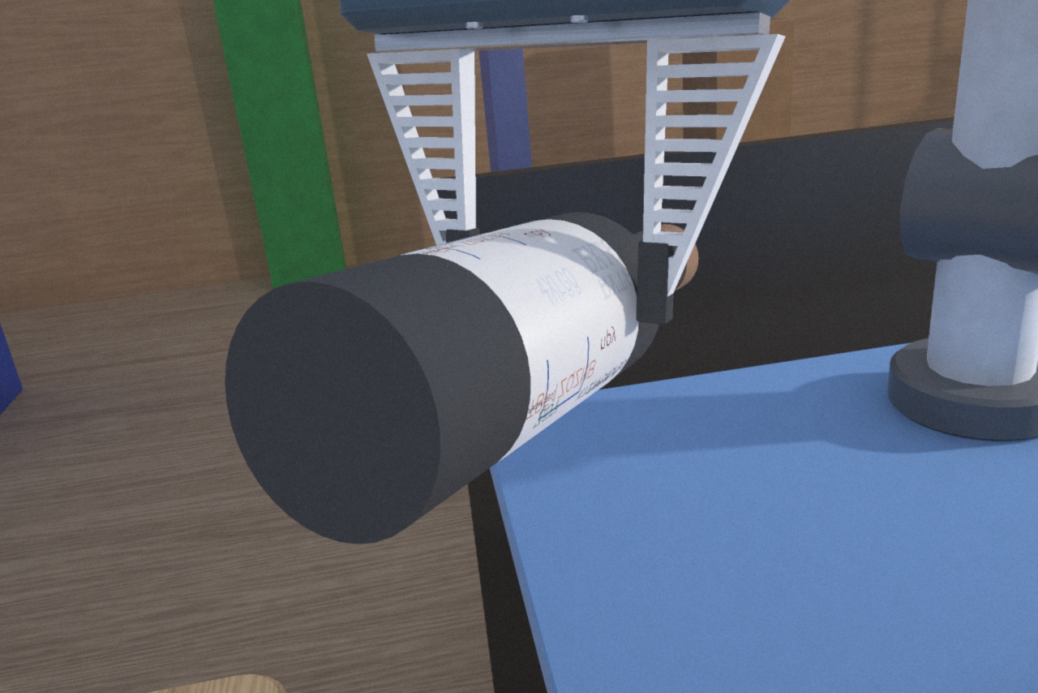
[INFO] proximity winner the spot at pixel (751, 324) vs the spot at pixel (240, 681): the spot at pixel (240, 681)
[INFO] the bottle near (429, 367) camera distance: 17 cm
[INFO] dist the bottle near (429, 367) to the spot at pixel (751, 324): 88 cm
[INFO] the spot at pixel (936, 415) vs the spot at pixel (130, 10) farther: the spot at pixel (130, 10)
